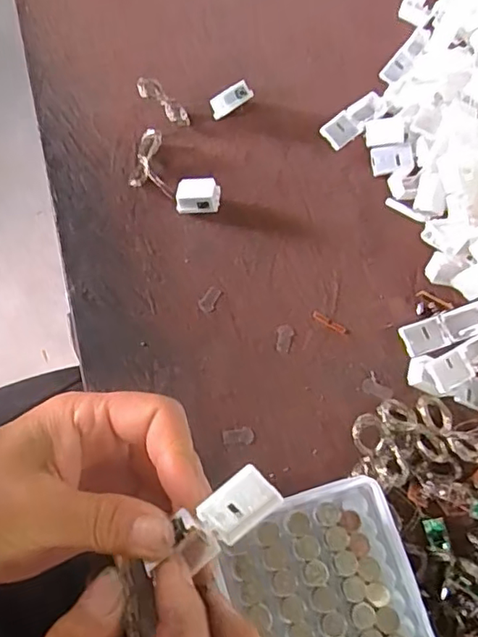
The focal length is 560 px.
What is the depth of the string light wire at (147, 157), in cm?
38.5
